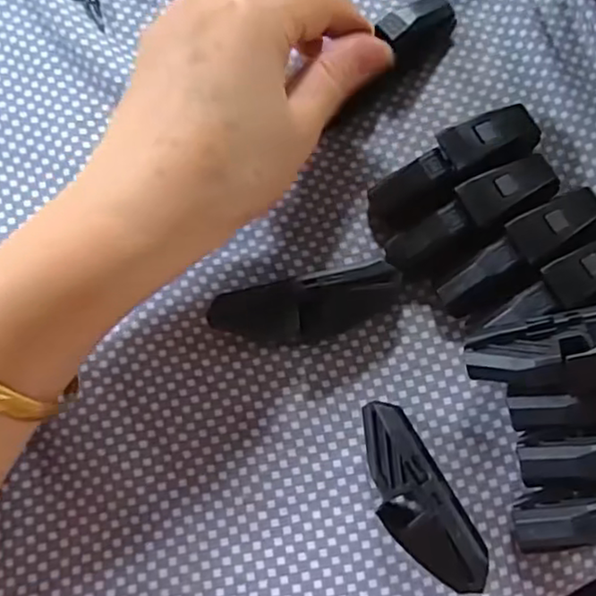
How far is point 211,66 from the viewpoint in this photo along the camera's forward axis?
20.2cm

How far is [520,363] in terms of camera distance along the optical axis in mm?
210

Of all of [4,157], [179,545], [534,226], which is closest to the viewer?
[534,226]

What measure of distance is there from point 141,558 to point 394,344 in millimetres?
122

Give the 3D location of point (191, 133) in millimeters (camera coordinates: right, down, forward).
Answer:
(-30, -50, 199)

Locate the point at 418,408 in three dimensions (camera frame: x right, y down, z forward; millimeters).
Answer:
(47, 42, 241)

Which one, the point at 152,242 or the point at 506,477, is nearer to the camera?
the point at 152,242

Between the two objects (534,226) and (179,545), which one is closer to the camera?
(534,226)

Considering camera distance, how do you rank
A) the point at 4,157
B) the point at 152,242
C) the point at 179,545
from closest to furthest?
1. the point at 152,242
2. the point at 179,545
3. the point at 4,157

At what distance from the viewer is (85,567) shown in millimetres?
255

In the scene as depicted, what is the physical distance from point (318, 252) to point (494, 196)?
7.5 cm

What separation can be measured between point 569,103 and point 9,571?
283 millimetres

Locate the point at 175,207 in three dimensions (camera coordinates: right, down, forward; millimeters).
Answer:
(-35, -28, 199)

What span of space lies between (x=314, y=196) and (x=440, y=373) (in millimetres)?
89

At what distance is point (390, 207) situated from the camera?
246 millimetres

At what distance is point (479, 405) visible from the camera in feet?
0.776

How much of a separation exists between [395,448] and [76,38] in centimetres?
22.3

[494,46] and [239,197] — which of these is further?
[494,46]

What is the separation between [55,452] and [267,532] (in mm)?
87

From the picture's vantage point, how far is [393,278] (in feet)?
0.763

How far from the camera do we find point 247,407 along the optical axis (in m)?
0.254

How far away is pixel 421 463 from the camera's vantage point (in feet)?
0.715

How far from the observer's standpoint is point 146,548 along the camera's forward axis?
0.252m
